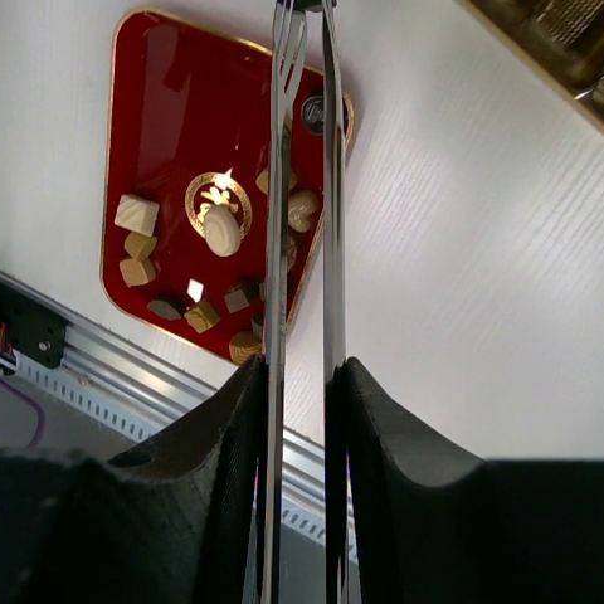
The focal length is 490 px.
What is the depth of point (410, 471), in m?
0.041
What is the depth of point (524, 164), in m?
0.290
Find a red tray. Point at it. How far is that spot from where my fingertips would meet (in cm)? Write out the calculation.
Where the fingertips would meet: pixel (303, 361), depth ≈ 14.9 cm
Red tray: pixel (189, 113), depth ≈ 33.7 cm
Ahead = object depth - fingertip depth = 33.7 - 14.9 = 18.8 cm
Right of the fingertips ≈ -8.2 cm
Down from the fingertips ≈ -14.7 cm
Distance = √(ahead² + right² + down²) = √(18.8² + (-8.2)² + (-14.7)²) = 25.2 cm
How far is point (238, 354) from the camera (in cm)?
39.5
